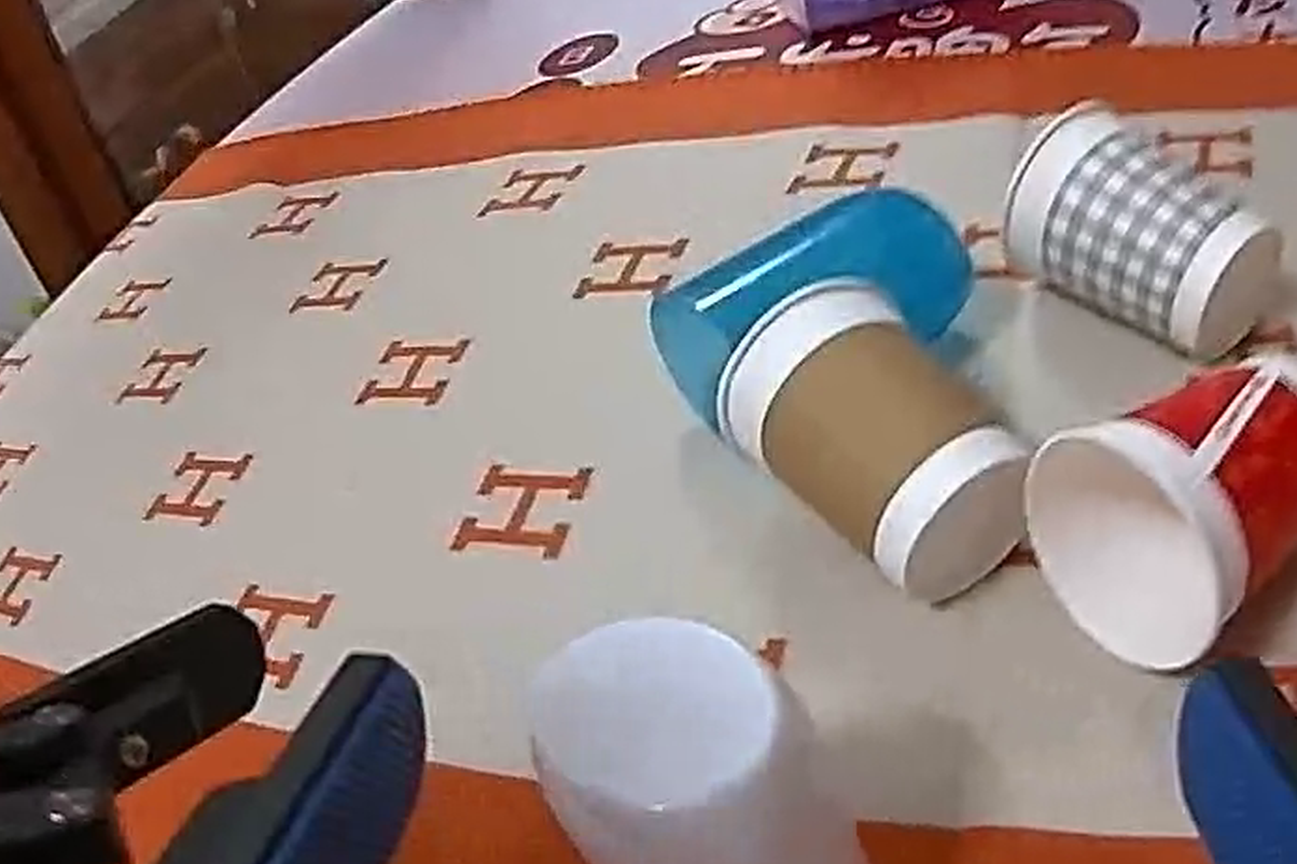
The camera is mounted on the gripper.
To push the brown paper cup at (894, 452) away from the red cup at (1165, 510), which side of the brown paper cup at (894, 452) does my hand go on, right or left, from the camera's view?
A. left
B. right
B.
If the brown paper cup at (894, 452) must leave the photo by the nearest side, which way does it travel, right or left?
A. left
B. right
B.
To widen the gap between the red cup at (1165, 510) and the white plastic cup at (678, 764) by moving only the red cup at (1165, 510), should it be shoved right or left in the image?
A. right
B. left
A.
